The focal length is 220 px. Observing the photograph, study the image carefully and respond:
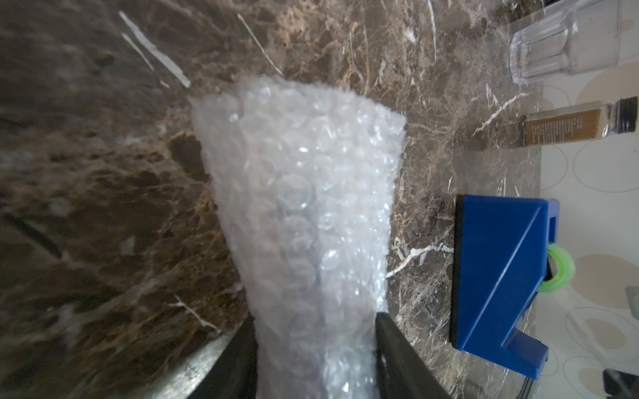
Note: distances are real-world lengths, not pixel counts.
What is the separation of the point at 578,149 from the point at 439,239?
1.648ft

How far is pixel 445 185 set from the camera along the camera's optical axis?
21.4cm

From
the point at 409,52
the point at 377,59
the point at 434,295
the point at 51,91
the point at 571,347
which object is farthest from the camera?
the point at 571,347

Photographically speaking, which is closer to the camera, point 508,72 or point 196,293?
point 196,293

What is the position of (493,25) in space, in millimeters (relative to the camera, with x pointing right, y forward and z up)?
(212, 267, 195)

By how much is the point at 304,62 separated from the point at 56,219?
11.3cm

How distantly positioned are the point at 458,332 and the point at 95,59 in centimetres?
31.5

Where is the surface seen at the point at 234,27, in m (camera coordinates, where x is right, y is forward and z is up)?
(-0.035, 0.095, 0.068)

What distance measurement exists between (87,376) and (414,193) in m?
0.200

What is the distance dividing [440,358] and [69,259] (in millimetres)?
291

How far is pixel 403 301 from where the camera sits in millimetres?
182

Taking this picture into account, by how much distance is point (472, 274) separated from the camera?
22.0cm

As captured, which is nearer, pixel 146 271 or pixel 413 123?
pixel 146 271

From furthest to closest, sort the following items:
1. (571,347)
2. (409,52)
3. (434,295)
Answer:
(571,347), (434,295), (409,52)

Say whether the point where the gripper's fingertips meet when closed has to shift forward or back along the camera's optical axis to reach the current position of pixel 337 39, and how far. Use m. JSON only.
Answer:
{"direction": "forward", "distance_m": 0.033}

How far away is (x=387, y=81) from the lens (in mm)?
156

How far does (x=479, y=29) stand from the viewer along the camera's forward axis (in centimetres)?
24.3

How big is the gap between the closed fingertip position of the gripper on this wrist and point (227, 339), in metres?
0.041

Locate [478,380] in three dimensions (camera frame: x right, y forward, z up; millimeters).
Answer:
(218, 298, -227)

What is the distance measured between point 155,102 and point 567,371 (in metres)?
0.895

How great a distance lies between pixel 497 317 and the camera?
0.208 m

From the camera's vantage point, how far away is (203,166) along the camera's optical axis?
90mm

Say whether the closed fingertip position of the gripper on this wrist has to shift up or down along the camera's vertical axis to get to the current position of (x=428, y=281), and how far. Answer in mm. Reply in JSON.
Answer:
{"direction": "down", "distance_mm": 20}

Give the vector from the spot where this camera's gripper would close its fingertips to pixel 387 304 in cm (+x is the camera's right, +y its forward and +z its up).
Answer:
(5.3, 7.3, -2.4)

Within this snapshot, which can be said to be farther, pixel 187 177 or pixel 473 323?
pixel 473 323

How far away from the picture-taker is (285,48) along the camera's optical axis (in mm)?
109

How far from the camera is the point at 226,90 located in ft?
0.308
